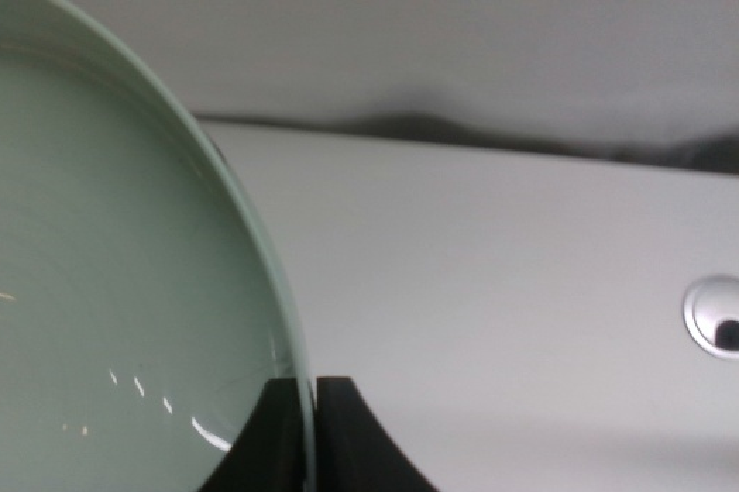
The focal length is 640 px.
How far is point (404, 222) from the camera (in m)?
0.465
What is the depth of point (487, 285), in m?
0.448
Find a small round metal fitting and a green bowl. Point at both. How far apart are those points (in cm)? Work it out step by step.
Small round metal fitting: pixel (717, 313), depth ≈ 43.1 cm
Green bowl: pixel (23, 282), depth ≈ 14.5 cm
Offset across the image ≈ 35.0 cm
Depth offset = 43.1 - 14.5 = 28.6 cm
Total distance = sqrt(offset across the image^2 + depth offset^2) = sqrt(35.0^2 + 28.6^2) = 45.2 cm
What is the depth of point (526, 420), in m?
0.418
